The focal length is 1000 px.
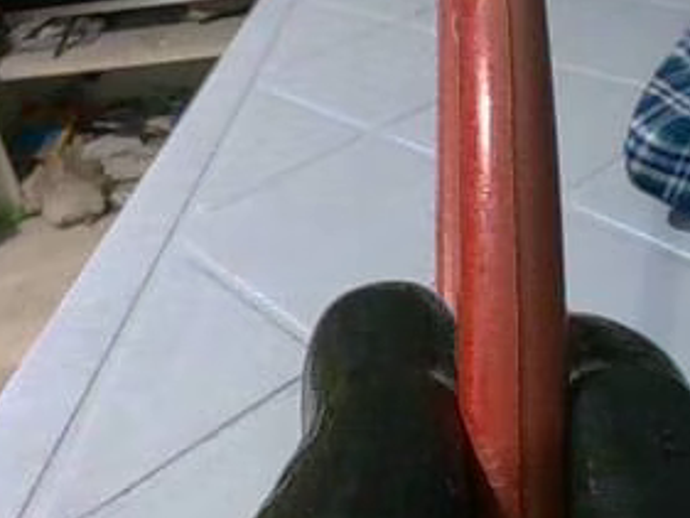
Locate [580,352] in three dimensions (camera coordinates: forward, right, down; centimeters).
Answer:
(7.9, 1.9, 0.8)

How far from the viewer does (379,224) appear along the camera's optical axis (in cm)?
37.4

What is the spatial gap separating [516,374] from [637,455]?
11 millimetres

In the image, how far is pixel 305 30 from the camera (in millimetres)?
628

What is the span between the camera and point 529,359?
7.3cm

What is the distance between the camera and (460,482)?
0.217ft

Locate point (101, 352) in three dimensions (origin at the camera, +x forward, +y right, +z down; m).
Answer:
(0.321, -0.077, 0.030)

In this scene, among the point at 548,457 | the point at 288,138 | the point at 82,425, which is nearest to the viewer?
the point at 548,457

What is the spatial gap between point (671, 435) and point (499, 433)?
0.040 ft

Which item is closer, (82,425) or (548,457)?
(548,457)

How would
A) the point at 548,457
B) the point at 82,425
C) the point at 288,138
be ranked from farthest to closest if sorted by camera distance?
the point at 288,138 → the point at 82,425 → the point at 548,457

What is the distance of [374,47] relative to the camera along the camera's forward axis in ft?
1.888

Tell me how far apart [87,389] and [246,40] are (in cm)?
36.7

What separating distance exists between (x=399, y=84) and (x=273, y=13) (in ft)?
0.642

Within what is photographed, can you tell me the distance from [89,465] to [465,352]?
21.6 centimetres

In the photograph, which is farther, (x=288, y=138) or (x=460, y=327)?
(x=288, y=138)

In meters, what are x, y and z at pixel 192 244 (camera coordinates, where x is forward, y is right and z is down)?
(0.382, -0.057, -0.005)

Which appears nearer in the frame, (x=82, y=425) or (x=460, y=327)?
(x=460, y=327)

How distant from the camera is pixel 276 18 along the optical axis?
26.09 inches

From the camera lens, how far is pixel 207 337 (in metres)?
0.321

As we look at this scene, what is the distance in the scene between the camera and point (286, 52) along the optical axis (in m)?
0.590

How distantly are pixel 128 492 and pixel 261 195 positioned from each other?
17.7 cm

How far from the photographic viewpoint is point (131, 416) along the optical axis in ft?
0.946
